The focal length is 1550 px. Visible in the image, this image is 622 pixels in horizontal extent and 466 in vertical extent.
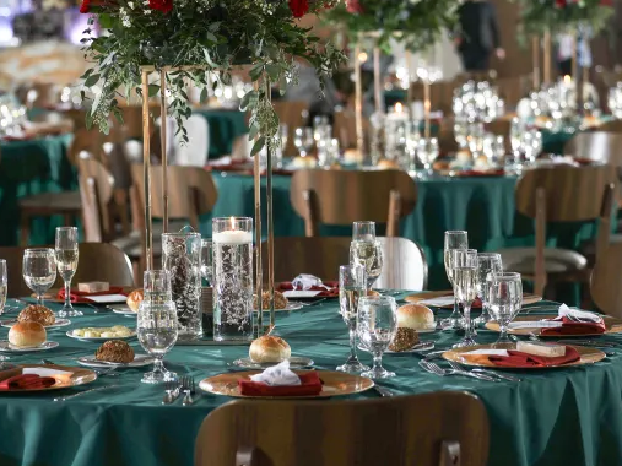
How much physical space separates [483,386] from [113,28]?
1.18 m

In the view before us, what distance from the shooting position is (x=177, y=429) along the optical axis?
2919 mm

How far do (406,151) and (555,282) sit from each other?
1.04m

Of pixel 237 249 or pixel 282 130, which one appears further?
pixel 282 130

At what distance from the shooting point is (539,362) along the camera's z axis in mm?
3252

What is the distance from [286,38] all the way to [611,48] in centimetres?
1583

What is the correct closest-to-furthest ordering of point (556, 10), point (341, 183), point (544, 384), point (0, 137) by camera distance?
1. point (544, 384)
2. point (341, 183)
3. point (0, 137)
4. point (556, 10)

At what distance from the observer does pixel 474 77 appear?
14693 mm

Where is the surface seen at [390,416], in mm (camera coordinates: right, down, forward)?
(128, 295, 2515)

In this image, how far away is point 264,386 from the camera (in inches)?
118

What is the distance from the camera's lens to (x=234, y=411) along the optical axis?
98.3 inches

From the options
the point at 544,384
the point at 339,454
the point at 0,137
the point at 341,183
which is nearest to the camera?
the point at 339,454

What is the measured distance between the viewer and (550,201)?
6.53 meters

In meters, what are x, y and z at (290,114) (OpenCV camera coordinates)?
(-0.16, -0.89, 11.68)

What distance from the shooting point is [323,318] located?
12.7 feet

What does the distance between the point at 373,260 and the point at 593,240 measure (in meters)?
3.55

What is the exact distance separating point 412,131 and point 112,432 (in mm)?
5428

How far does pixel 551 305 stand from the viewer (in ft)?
13.3

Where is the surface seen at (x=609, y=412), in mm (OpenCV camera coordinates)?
(620, 374, 3285)

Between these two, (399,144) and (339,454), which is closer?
(339,454)

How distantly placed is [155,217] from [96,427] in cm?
482

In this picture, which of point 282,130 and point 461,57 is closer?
point 282,130

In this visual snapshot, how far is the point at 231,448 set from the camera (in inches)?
99.1
